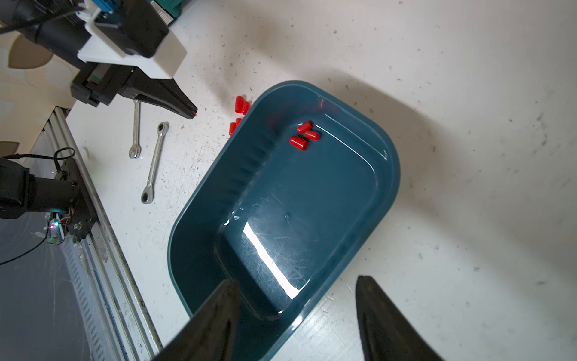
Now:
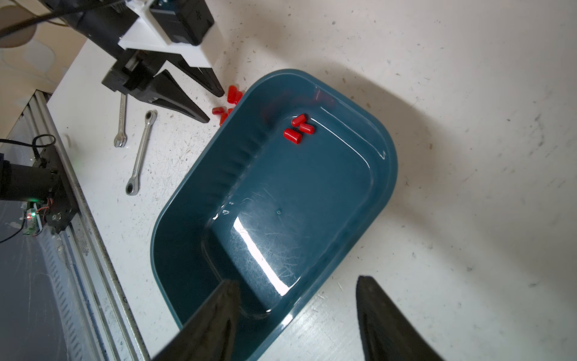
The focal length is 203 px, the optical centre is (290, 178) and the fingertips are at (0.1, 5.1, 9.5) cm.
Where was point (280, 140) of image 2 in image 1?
[286, 147]
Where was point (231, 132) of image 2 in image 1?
[240, 141]
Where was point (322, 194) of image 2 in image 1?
[329, 198]
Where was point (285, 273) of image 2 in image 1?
[295, 276]
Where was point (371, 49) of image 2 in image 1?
[372, 56]
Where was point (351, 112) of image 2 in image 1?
[353, 119]
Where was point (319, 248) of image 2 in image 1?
[327, 251]
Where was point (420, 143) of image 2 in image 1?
[423, 145]
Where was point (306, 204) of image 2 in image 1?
[314, 208]
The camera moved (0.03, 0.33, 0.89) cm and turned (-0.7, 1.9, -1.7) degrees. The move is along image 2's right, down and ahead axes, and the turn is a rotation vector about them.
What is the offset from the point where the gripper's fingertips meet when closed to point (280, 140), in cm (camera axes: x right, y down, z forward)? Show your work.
Match in image 1: (286, 147)
Lens distortion: small
Corrected for the turn = (286, 147) rotated by (0.7, -1.9, 1.7) degrees = (280, 144)
Parallax in y = 144 - 140 = 4 px, too small to triangulate
Depth by eye ≈ 25.2 cm
Right of the camera ≈ -1.3 cm
Down from the camera ≈ -4.3 cm
From the fingertips = (right, down, depth) - fingertips = (-1.3, -4.3, 25.2) - (0.1, 5.1, 9.5) = (-1.4, -9.4, 15.7) cm
Between the fingers? no
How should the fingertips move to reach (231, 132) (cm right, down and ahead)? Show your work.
Match in image 1: (240, 141)
Lens distortion: small
Corrected for the turn = (240, 141) rotated by (0.7, -1.9, 1.7) degrees = (234, 137)
Parallax in y = 137 - 132 = 5 px, too small to triangulate
Depth by eye ≈ 22.0 cm
Right of the camera ≈ -6.4 cm
Down from the camera ≈ -4.6 cm
From the fingertips = (right, down, depth) - fingertips = (-6.4, -4.6, 22.0) - (0.1, 5.1, 9.5) = (-6.5, -9.7, 12.5) cm
Between the fingers? no
